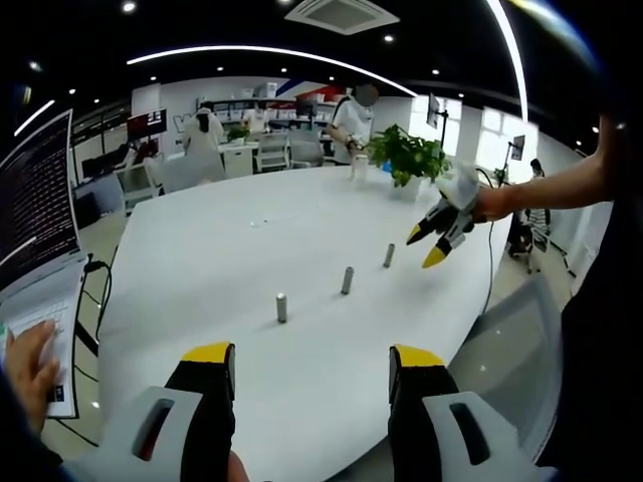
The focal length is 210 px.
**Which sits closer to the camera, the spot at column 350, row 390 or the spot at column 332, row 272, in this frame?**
spot at column 350, row 390

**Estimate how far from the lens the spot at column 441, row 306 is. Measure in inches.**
14.2

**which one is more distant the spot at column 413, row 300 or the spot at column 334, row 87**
spot at column 334, row 87

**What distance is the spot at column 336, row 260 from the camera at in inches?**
18.8

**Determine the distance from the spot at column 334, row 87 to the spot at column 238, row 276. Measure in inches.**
274.2

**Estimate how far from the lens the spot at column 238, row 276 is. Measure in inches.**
16.2

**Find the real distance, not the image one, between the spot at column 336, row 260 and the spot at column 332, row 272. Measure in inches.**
1.7

